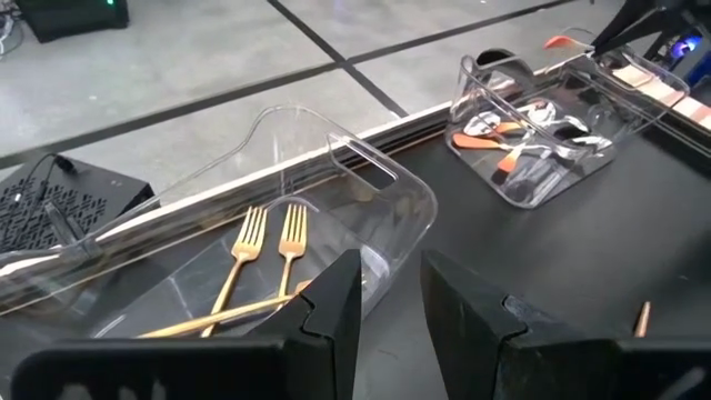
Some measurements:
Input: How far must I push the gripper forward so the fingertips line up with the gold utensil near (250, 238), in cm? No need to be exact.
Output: About 21 cm
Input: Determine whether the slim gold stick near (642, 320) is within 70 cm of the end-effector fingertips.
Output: Yes
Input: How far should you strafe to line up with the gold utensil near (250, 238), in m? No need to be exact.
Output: 0.11 m left
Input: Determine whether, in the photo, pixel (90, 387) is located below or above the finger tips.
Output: Below
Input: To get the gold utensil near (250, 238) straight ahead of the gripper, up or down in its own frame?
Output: Down
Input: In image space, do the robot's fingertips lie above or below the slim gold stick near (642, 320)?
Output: Above
